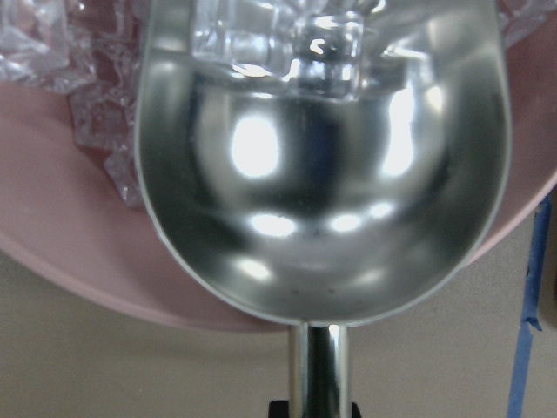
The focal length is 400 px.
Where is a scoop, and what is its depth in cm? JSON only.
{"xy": [324, 169], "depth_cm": 12.3}
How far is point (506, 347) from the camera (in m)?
0.239
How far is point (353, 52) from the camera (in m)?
0.122
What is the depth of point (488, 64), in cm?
11.7
